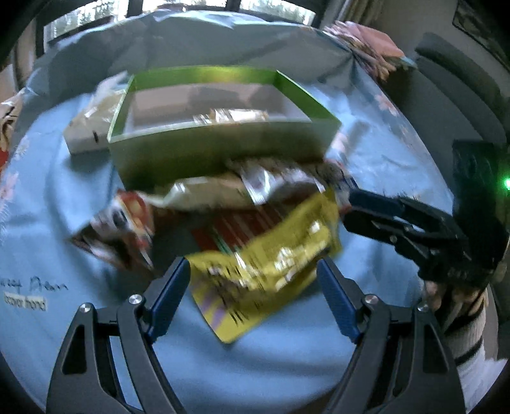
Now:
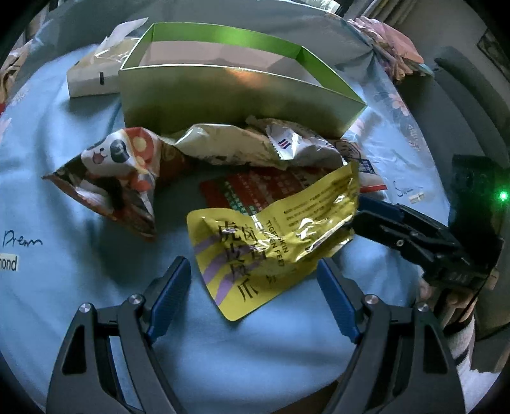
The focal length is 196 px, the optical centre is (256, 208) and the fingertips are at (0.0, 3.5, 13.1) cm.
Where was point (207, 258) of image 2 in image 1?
[201, 294]
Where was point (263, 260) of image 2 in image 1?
[247, 292]
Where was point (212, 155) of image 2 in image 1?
[196, 206]
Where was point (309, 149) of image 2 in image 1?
[282, 186]
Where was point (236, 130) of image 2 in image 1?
[213, 183]
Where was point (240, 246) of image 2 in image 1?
[226, 283]
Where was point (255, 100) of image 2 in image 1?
[232, 145]
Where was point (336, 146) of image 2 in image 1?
[316, 171]
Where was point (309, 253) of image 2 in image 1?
[288, 281]
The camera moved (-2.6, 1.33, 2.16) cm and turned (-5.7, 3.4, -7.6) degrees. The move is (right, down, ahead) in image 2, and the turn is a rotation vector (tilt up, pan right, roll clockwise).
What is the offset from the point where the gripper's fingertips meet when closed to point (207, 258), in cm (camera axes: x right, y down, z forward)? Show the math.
In image 1: (201, 294)
Lens distortion: too large to triangulate
Estimated depth ~ 11.4 cm
Right of the camera ~ -3.0 cm
Down from the camera ~ 3.0 cm
Offset = (right, down, depth) - fingertips = (-3.0, 3.0, 11.4) - (0.0, 3.5, 13.1) = (-3.0, -0.5, -1.7) cm
Between the fingers? maybe
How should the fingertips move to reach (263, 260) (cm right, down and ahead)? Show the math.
In image 1: (247, 292)
Lens distortion: small
Corrected for the turn = (247, 292) rotated by (5.7, -3.4, 7.6) degrees = (226, 268)
Disparity in x = 226 - 263 = -37 px
Pixels from centre = 226 - 256 = -30 px
Depth = (focal length * move right - pixels from centre * move ahead) / disparity = (196 * (-2.6) - (-30) * 2.16) / (-37) = (-509.6 - (-64.8)) / (-37) = -444.8 / (-37) = 12.0 cm
Right of the camera = (x - centre x) * depth / focal length = (263 - 256) * 12.0 / 196 = 0.4 cm
Down from the camera = (y - centre y) * depth / focal length = (260 - 208) * 12.0 / 196 = 3.2 cm
Offset = (right, down, depth) - fingertips = (0.4, 3.2, 12.0) - (0.0, 3.5, 13.1) = (0.4, -0.3, -1.1) cm
Between the fingers? yes
